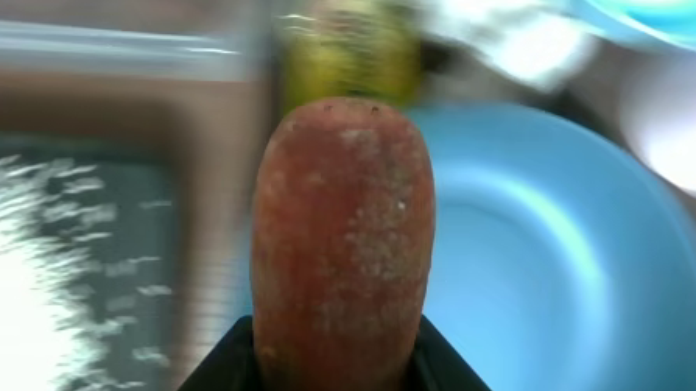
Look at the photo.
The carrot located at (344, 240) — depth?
Roughly 69 millimeters from the viewpoint.
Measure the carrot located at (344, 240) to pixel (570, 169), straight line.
Somewhere around 195 millimeters.
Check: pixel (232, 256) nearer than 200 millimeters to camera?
no
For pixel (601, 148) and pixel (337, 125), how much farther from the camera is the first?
151 millimeters, approximately.
